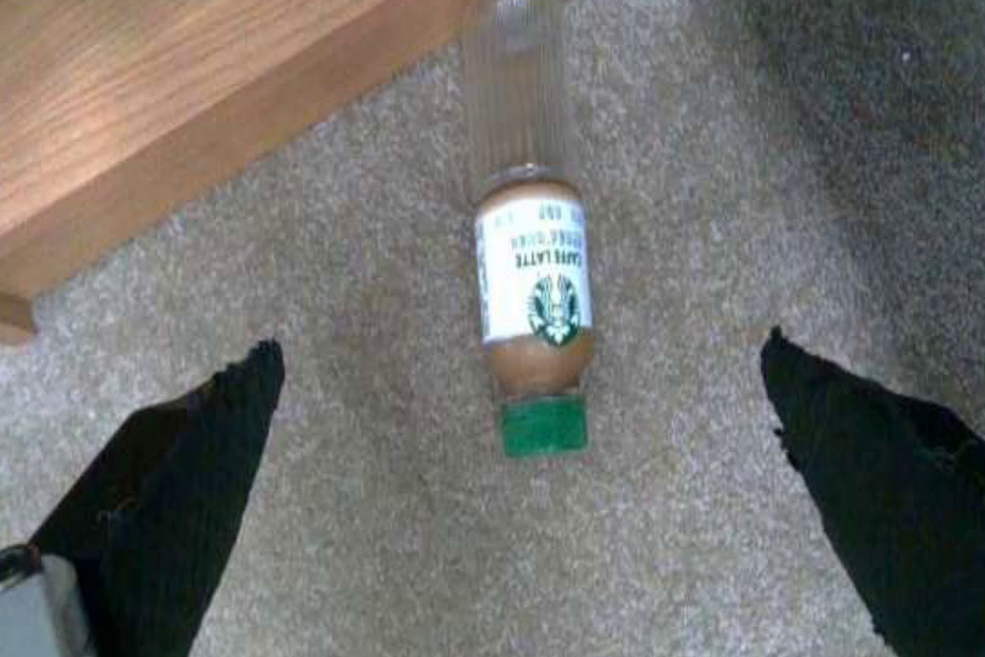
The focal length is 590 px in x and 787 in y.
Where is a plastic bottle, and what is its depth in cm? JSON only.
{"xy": [527, 205], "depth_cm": 27.0}
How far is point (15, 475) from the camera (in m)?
0.320
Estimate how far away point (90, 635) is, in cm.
7.3
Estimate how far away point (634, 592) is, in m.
0.297
